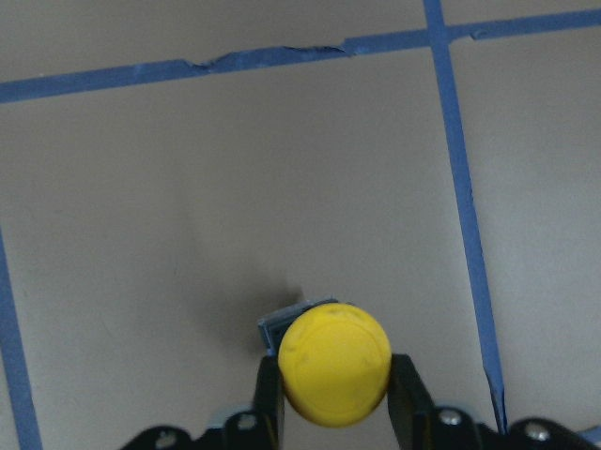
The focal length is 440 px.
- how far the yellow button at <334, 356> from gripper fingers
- 0.8in
